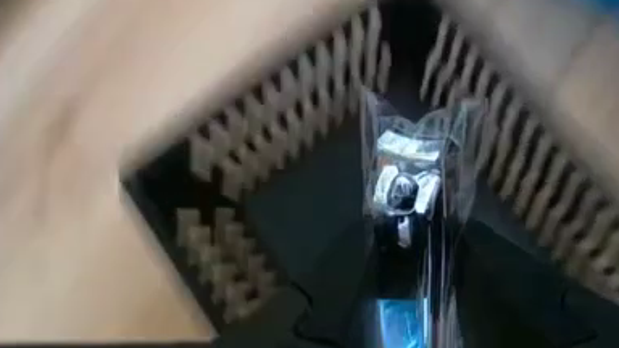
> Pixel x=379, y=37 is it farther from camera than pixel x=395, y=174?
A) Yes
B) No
A)
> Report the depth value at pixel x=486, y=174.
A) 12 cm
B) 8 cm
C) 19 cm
C)
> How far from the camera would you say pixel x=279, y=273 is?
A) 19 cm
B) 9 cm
A)
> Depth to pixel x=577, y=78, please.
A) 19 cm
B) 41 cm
A)
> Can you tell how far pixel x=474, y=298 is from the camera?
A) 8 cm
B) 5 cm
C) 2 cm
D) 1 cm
A)
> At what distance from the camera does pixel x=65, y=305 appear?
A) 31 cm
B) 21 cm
B)
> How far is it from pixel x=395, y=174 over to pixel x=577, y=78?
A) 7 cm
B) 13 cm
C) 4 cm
B)
